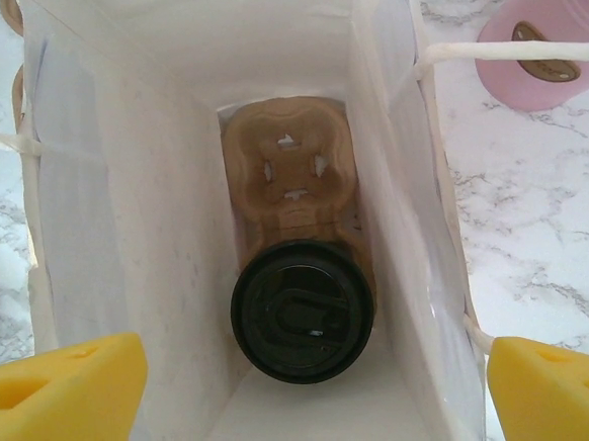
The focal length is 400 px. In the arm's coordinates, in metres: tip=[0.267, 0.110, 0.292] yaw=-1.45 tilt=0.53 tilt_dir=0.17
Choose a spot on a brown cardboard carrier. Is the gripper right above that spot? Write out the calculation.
Brown cardboard carrier: at (286, 163)
Going straight down, the gripper lands at: (324, 286)
Offset right in the picture ≈ -0.037 m
Offset up in the picture ≈ 0.100 m
Picture right, in the arm's axes = (cos(yaw), sin(yaw)) = (cos(-1.45), sin(-1.45)) = (0.121, -0.993)
Picture up, in the arm's axes = (-sin(yaw), cos(yaw)) = (0.993, 0.121)
Move = offset right · picture right + offset up · picture up = -0.037 · (0.121, -0.993) + 0.100 · (0.993, 0.121) = (0.095, 0.049) m
New position = tip + move = (0.267, 0.110) + (0.095, 0.049) = (0.362, 0.159) m
Distance to move = √(0.095² + 0.049²) = 0.107 m
Lined up (within 0.02 m)? 0.107 ≥ 0.02, so no
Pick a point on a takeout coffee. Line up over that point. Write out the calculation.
Takeout coffee: at (303, 310)
Going straight down, the gripper lands at: (324, 286)
Offset right in the picture ≈ -0.013 m
Offset up in the picture ≈ -0.014 m
Picture right, in the arm's axes = (cos(yaw), sin(yaw)) = (cos(-1.45), sin(-1.45)) = (0.121, -0.993)
Picture up, in the arm's axes = (-sin(yaw), cos(yaw)) = (0.993, 0.121)
Move = offset right · picture right + offset up · picture up = -0.013 · (0.121, -0.993) + (-0.014) · (0.993, 0.121) = (-0.015, 0.011) m
New position = tip + move = (0.267, 0.110) + (-0.015, 0.011) = (0.252, 0.121) m
Distance to move = √((-0.015)² + 0.011²) = 0.019 m
Lined up to begin with (within 0.02 m)? 0.019 < 0.02, so yes
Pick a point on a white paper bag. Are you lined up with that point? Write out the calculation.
White paper bag: at (173, 208)
Going straight down, the gripper lands at: (324, 286)
Offset right in the picture ≈ -0.082 m
Offset up in the picture ≈ 0.044 m
Picture right, in the arm's axes = (cos(yaw), sin(yaw)) = (cos(-1.45), sin(-1.45)) = (0.121, -0.993)
Picture up, in the arm's axes = (-sin(yaw), cos(yaw)) = (0.993, 0.121)
Move = offset right · picture right + offset up · picture up = -0.082 · (0.121, -0.993) + 0.044 · (0.993, 0.121) = (0.034, 0.087) m
New position = tip + move = (0.267, 0.110) + (0.034, 0.087) = (0.301, 0.197) m
Distance to move = √(0.034² + 0.087²) = 0.093 m
Lined up (within 0.02 m)? 0.093 ≥ 0.02, so no
